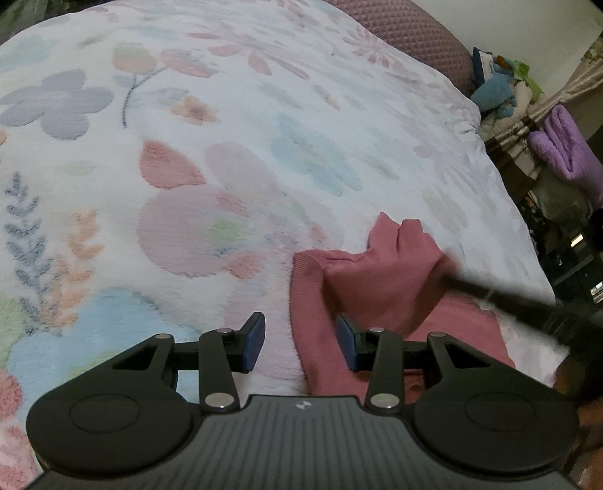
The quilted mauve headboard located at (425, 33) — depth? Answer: 127.0 cm
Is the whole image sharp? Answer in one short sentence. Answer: No, the dark arm at the right is blurred, though most of the scene is fairly clear.
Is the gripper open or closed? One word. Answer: Open
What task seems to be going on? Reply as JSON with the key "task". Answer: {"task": "handling or folding a pink cloth on a bed"}
